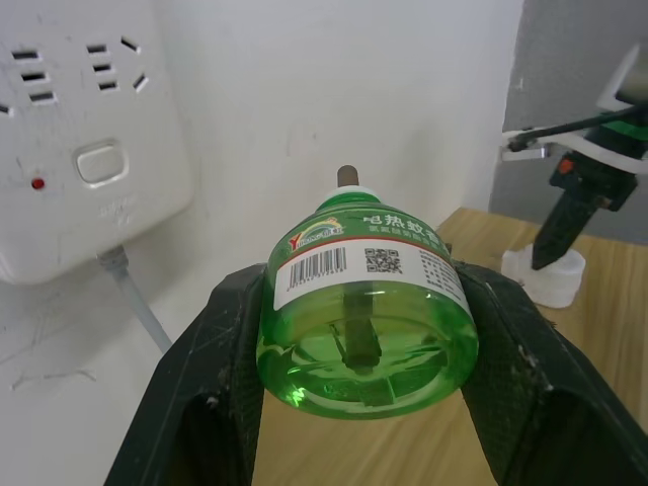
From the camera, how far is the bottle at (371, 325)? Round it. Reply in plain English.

The camera is separated from the bottle at (371, 325) by 7 cm.

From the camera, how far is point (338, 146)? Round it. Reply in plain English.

The camera is separated from point (338, 146) by 33 cm.

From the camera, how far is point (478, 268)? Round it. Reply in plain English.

The camera is separated from point (478, 268) by 8 cm.

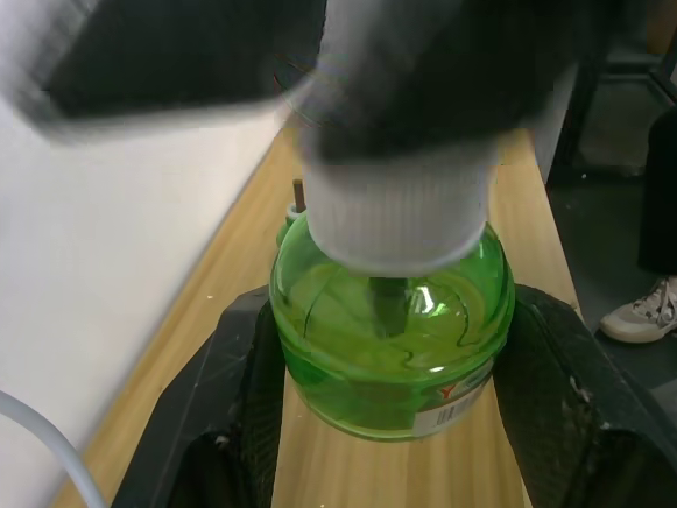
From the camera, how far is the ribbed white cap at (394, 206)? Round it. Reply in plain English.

The camera is separated from the ribbed white cap at (394, 206) by 6 cm.

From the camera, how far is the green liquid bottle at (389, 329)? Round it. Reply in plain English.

The camera is separated from the green liquid bottle at (389, 329) by 7 cm.

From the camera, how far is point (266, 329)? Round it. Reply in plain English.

The camera is separated from point (266, 329) by 7 cm.

